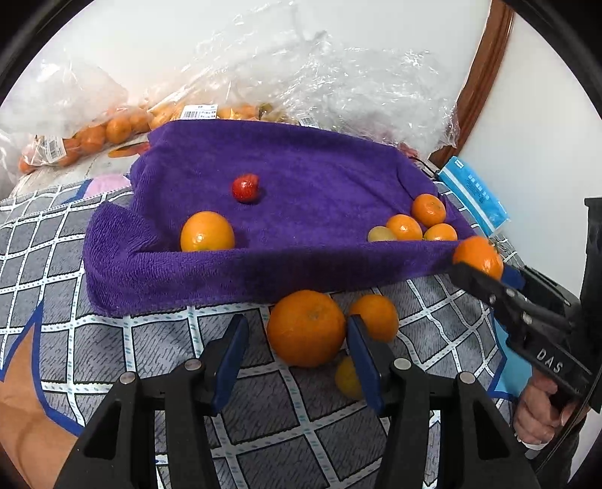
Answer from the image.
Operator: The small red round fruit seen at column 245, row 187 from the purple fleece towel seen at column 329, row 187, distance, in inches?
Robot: Straight line: 4.0 in.
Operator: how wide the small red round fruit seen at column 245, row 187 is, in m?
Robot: Probably around 0.022 m.
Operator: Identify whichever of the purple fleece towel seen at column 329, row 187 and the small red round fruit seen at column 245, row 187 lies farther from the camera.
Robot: Farther: the purple fleece towel
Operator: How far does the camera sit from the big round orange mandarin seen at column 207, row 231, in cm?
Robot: Its depth is about 11.8 cm.
